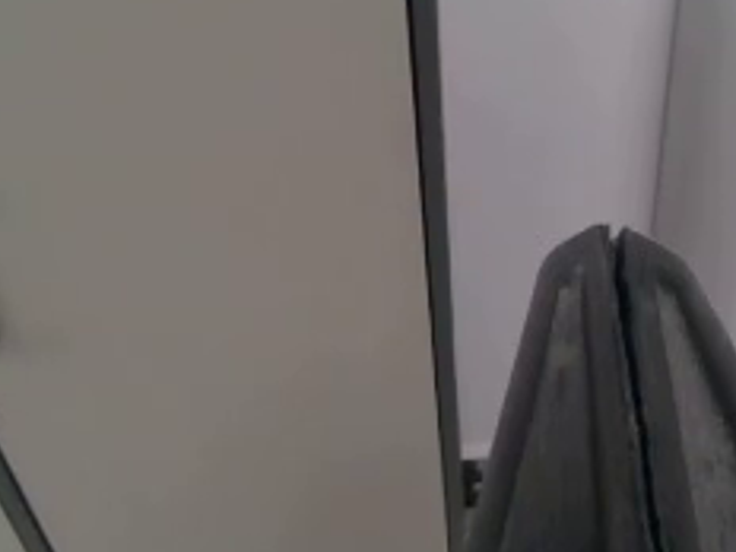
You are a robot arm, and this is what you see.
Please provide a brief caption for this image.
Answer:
Gripper beside a plain panel
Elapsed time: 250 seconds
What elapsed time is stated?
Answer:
250 seconds
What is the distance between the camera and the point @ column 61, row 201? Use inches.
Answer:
17.9 in
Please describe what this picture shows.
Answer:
The picture shows the closed dark fingers of a gripper in front of a pale wall, beside a large, plain, greyish-beige panel with a dark edge.
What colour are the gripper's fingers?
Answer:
The gripper's fingers are dark grey.
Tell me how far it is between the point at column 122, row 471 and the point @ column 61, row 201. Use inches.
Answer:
7.0 in
